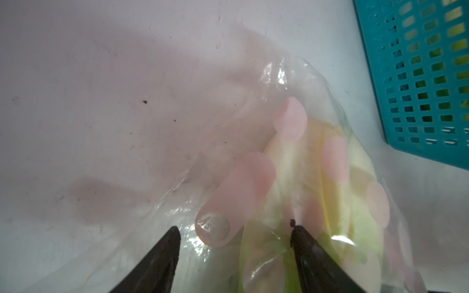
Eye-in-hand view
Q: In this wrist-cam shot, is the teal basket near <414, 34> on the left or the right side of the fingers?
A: Pretty sure it's right.
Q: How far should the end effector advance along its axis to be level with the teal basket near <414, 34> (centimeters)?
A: 10.8 centimeters in the pointing direction.
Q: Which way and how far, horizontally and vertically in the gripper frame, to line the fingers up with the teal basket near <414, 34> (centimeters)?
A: Move 15.8 centimeters to the right and 10.4 centimeters up.
